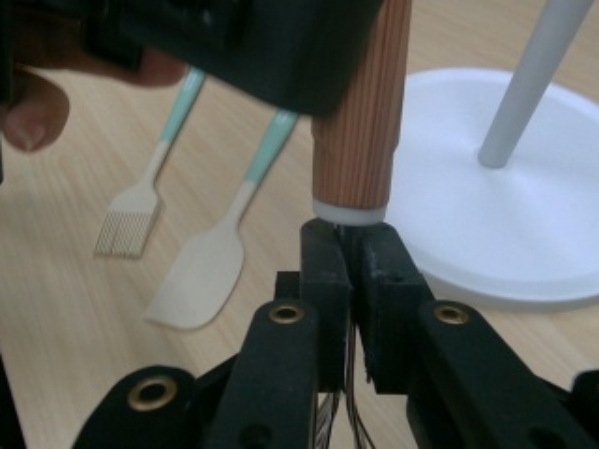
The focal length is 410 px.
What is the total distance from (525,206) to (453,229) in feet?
0.160

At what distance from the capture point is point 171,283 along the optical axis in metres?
0.235

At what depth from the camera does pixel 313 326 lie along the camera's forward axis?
0.068 metres

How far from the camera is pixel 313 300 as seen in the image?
0.254ft

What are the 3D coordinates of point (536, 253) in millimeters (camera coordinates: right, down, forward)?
(131, 16, 222)

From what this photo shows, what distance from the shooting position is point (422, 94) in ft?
1.021

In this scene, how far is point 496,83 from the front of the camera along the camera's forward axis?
0.315 metres

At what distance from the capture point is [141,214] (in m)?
0.260

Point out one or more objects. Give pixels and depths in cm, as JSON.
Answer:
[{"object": "small brush", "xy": [130, 225], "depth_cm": 25.6}, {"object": "cream spatula", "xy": [199, 275], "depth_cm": 23.7}]

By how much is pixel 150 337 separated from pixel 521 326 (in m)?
0.194

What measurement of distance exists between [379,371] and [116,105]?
1.102 feet

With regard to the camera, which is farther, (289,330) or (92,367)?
(92,367)

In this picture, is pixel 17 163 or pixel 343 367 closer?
pixel 343 367

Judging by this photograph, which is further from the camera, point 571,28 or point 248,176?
point 248,176

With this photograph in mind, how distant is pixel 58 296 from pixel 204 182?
112 mm

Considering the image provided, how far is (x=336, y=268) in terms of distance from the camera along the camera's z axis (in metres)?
0.082

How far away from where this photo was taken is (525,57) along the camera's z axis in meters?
0.208

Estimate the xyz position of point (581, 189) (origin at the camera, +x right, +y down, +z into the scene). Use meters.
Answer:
(0.175, -0.022, 0.247)
